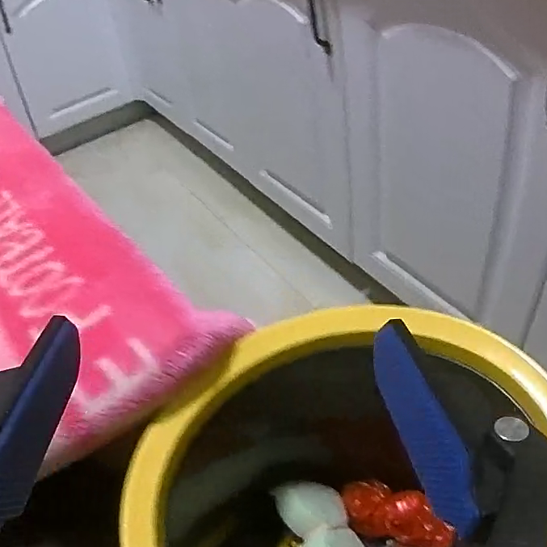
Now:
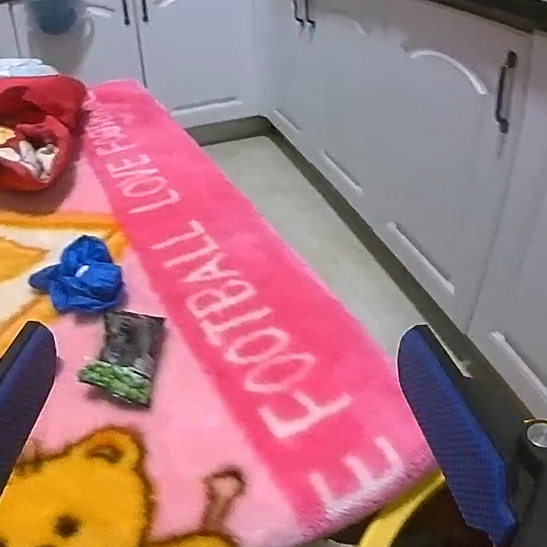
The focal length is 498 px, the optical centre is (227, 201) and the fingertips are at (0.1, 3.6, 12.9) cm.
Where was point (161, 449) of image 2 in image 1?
out of view
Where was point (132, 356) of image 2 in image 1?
out of view
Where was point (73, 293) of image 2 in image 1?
out of view
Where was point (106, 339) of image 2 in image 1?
out of view
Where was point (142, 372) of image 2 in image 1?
out of view
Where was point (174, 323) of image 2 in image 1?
out of view
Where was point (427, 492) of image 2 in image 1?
[212, 393]
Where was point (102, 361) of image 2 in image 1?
out of view
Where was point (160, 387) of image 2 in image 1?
out of view
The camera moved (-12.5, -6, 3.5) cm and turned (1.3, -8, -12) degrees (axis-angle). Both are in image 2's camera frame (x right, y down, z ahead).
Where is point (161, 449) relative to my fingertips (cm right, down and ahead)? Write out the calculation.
Match in image 1: out of view, so can't triangulate
Estimated depth: about 26.8 cm
Right of the camera: about -3.9 cm
Down from the camera: about 14.8 cm
Offset = (right, down, depth) - fingertips = (-3.9, 14.8, 26.8) - (0.1, 3.6, 12.9) = (-4.0, 11.2, 13.9) cm
Between the fingers? no
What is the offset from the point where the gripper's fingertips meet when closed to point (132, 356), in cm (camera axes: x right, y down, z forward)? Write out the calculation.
Match in image 1: out of view, so can't triangulate
Estimated depth: about 30.8 cm
Right of the camera: about -6.2 cm
Down from the camera: about 10.1 cm
Offset = (right, down, depth) - fingertips = (-6.2, 10.1, 30.8) - (0.1, 3.6, 12.9) = (-6.3, 6.5, 17.9) cm
Between the fingers? no
